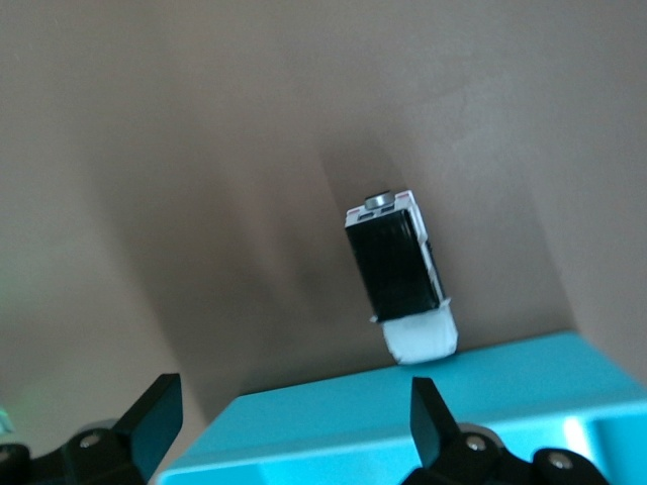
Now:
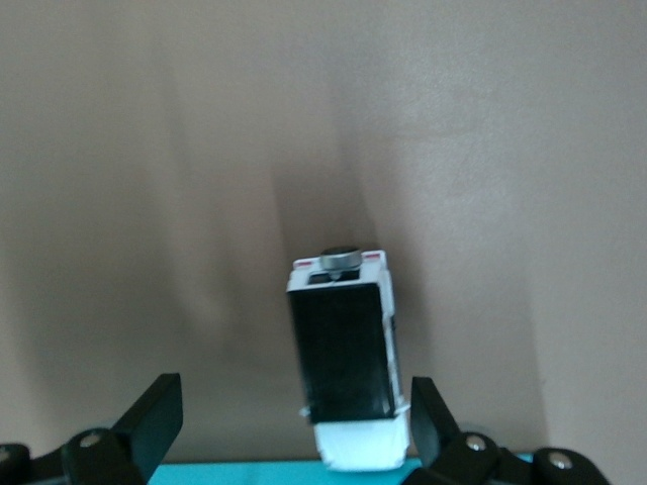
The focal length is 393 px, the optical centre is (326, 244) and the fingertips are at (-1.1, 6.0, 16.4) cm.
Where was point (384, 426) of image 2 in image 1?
[434, 317]
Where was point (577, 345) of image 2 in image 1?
[582, 237]
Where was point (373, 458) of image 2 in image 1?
[432, 347]
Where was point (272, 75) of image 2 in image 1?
[305, 79]
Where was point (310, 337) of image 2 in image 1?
[366, 258]
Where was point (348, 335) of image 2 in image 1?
[393, 251]
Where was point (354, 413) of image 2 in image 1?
[408, 309]
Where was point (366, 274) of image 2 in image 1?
[398, 205]
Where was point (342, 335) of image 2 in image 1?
[389, 251]
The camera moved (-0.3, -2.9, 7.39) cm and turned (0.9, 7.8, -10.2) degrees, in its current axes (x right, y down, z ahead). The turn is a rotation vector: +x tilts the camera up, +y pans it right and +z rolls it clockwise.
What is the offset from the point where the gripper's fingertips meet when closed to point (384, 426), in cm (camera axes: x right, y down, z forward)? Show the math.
Match in image 1: (434, 317)
Lens distortion: small
With the camera's turn undone = (434, 317) rotated by (-0.9, -7.8, 10.2) degrees = (364, 334)
Disparity in y = 334 − 426 = -92 px
Pixels from centre = 334 − 244 = 90 px
Depth = (focal length × move down − pixels from centre × move ahead) / disparity = (393 × (-2.9) − 90 × 7.39) / (-92) = (-1139.7 − 665.1) / (-92) = -1804.8 / (-92) = 19.6 cm
Right of the camera = (x − centre x) × depth / focal length = (384 − 326) × 19.6 / 393 = 2.9 cm
Down from the camera = (y − centre y) × depth / focal length = (426 − 244) × 19.6 / 393 = 9.1 cm
From the fingertips = (right, down, depth) − fingertips = (2.9, 9.1, 19.6) − (-1.1, 6.0, 16.4) = (4.0, 3.1, 3.2) cm
If I closed now, would that point be between the fingertips? no
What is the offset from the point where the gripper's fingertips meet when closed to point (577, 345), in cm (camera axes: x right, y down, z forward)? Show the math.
Match in image 1: (582, 237)
Lens distortion: small
With the camera's turn undone = (582, 237) rotated by (-0.9, -7.8, 10.2) degrees = (509, 281)
Disparity in x = 509 − 577 = -68 px
Pixels from centre = 509 − 326 = 183 px
Depth = (focal length × move right − pixels from centre × move ahead) / disparity = (393 × (-0.3) − 183 × 7.39) / (-68) = (-117.9 − 1352.37) / (-68) = -1470.27 / (-68) = 21.6 cm
Right of the camera ≈ 14.0 cm
Down from the camera ≈ 5.6 cm
From the fingertips = (right, down, depth) − fingertips = (14.0, 5.6, 21.6) − (-1.1, 6.0, 16.4) = (15.1, -0.4, 5.2) cm
If I closed now, would that point be between the fingertips? no
